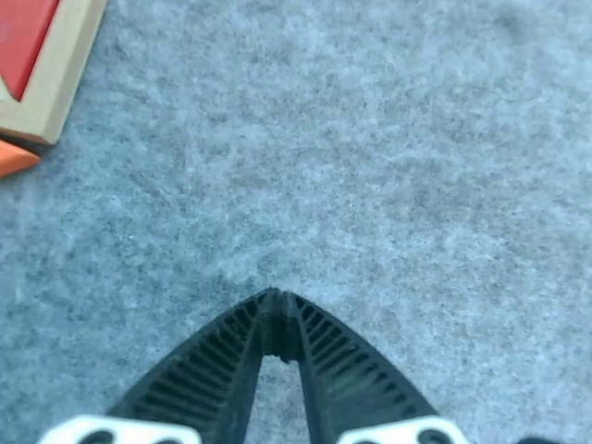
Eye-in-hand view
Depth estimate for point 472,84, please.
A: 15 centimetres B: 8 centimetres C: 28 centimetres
A: 15 centimetres
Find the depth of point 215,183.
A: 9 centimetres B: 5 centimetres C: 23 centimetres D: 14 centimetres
D: 14 centimetres
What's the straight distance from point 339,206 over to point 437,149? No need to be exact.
4 centimetres
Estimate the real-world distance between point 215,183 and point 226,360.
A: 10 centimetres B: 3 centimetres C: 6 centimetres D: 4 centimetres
C: 6 centimetres
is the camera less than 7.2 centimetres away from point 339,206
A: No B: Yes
A: No
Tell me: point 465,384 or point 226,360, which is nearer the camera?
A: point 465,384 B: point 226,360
B: point 226,360
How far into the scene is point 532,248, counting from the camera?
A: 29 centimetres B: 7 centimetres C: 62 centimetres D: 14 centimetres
D: 14 centimetres
